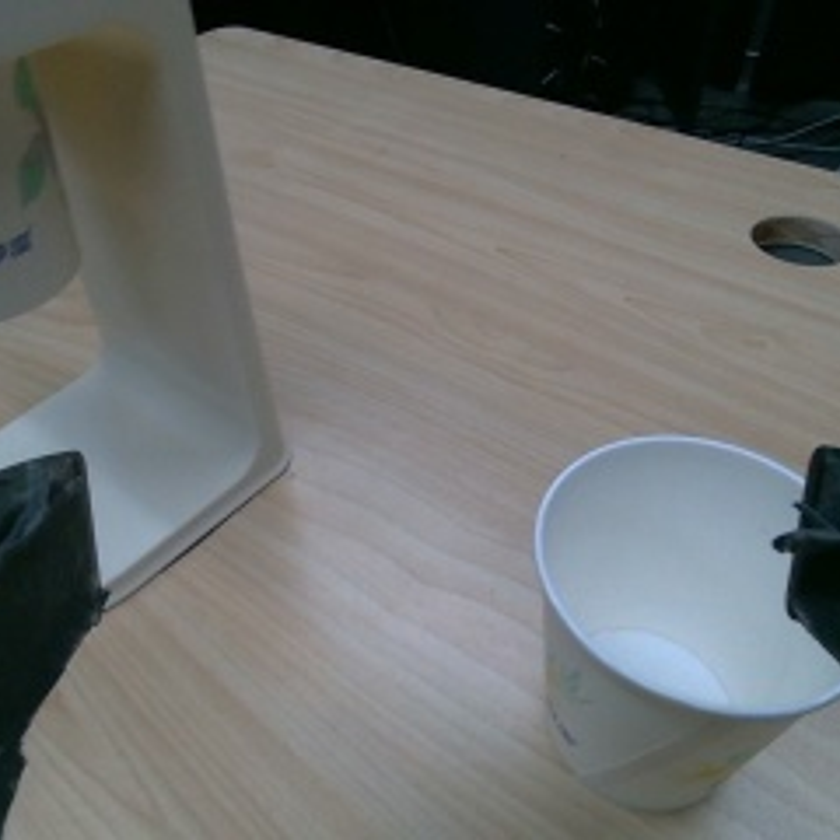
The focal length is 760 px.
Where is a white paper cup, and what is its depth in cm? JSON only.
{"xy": [687, 561], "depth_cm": 22.0}
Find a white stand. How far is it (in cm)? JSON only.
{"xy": [176, 264], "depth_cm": 24.7}
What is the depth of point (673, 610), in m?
0.236
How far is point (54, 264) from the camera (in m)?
0.217
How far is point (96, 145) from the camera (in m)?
0.231
